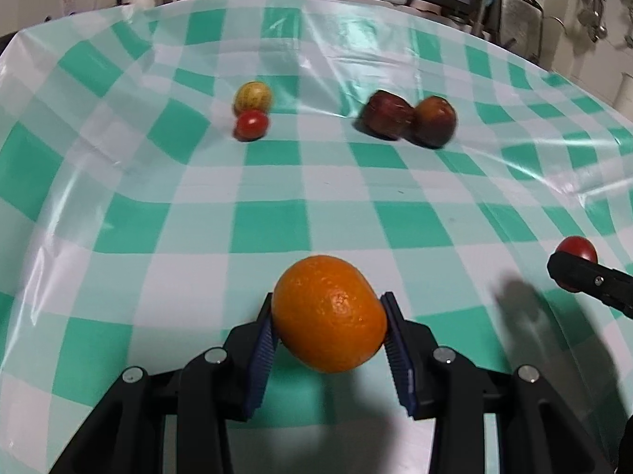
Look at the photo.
**Question:** Which way would a fan aimed from the brown fruit at [433, 129] at the yellow fruit at [253, 95] push the air, right or left as seen by the camera?
**Answer:** left

**Question:** Cutting the photo along a vertical line between the brown fruit at [433, 129] and the yellow fruit at [253, 95], which half, right or left, would the yellow fruit at [253, 95] end up in?
**Answer:** left

**Question:** In a depth map from this camera where larger values mean farther, would the orange at [328, 315] have a larger value than the red tomato at [253, 123]?
**Answer:** no

**Question:** If the two objects were actually the same size, which would look smaller in the image, the orange at [328, 315] or the red tomato at [253, 123]?
**Answer:** the red tomato

